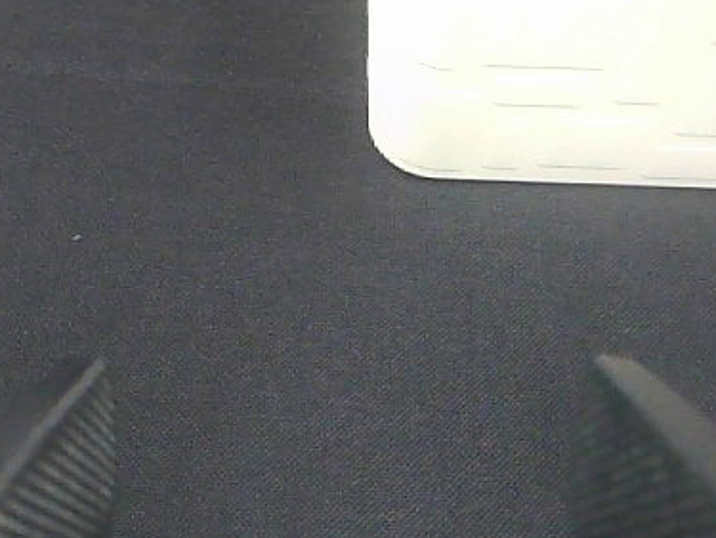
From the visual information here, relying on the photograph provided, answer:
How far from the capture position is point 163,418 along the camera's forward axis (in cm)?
32.2

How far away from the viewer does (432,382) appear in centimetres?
33.1

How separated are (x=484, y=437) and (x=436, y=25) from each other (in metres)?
0.135

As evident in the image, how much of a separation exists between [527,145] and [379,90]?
0.195 ft

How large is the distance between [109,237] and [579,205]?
0.180 m

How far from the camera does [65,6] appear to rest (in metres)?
0.422

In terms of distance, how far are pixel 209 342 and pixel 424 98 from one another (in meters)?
0.114

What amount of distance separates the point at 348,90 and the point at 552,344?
138 millimetres

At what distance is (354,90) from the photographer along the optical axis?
15.75 inches

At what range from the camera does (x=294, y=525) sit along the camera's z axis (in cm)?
30.5

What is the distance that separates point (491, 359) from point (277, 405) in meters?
0.075

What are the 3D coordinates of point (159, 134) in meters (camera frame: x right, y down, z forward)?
(-0.081, -0.055, 0.385)

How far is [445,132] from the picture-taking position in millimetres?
345

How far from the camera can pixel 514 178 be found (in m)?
0.372

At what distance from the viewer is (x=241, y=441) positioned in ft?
1.045

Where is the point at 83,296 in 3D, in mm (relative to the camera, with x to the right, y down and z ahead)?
(-99, 10, 345)

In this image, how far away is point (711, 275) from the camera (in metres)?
0.357

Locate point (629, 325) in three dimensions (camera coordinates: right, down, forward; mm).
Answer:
(96, 20, 345)
